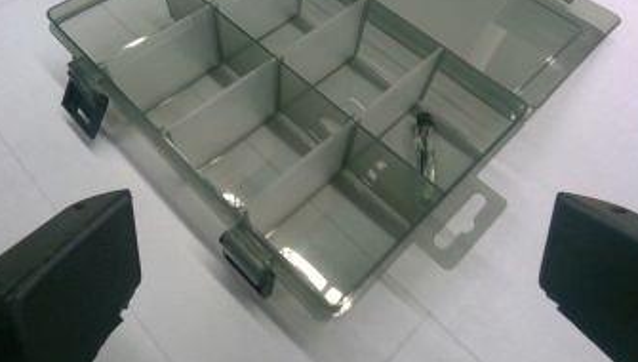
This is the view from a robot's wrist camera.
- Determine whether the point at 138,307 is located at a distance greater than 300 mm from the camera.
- No
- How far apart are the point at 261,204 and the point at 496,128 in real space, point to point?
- 143 mm
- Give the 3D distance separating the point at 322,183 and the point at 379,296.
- 58 mm
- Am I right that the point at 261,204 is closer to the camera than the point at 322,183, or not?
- Yes
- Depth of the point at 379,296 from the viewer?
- 184 mm
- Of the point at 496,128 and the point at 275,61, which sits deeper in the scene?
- The point at 496,128
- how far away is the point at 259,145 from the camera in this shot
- 214 mm
